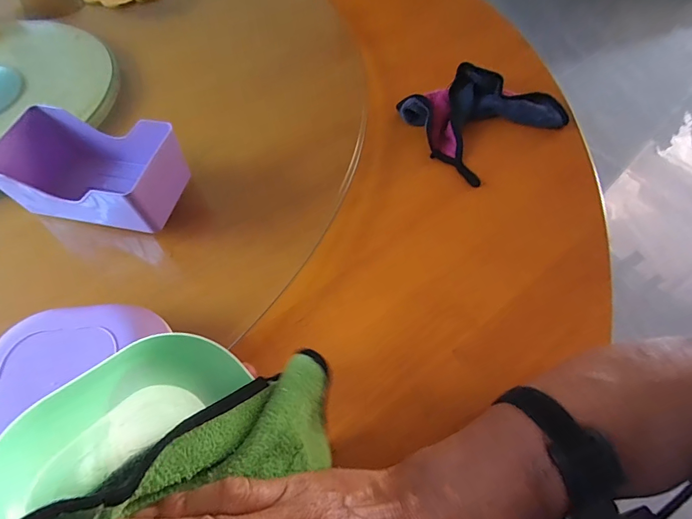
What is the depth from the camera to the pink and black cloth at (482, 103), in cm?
46.5
